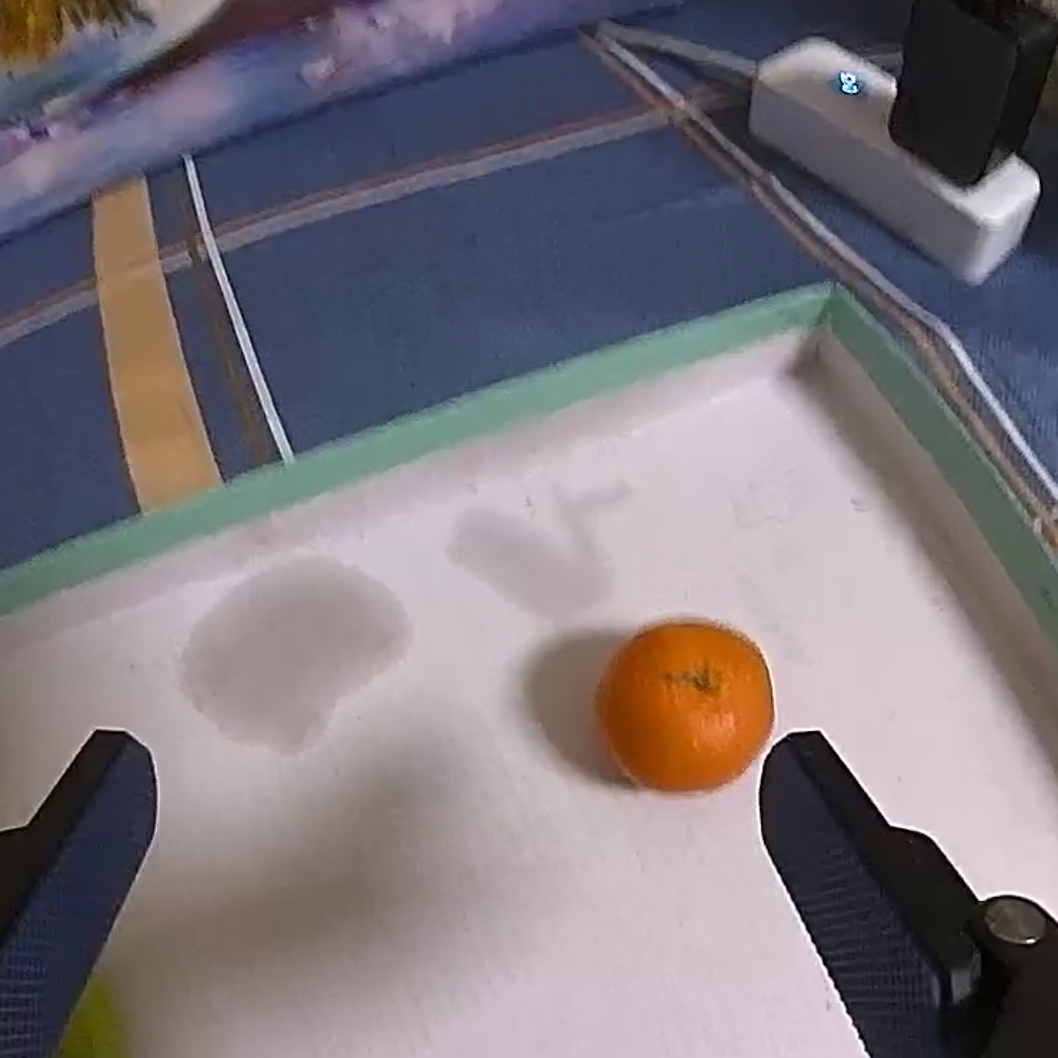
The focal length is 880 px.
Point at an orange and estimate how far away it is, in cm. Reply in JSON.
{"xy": [681, 688], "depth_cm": 17.0}
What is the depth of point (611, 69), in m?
0.353
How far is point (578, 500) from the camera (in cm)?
23.3
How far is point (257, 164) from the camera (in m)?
0.338
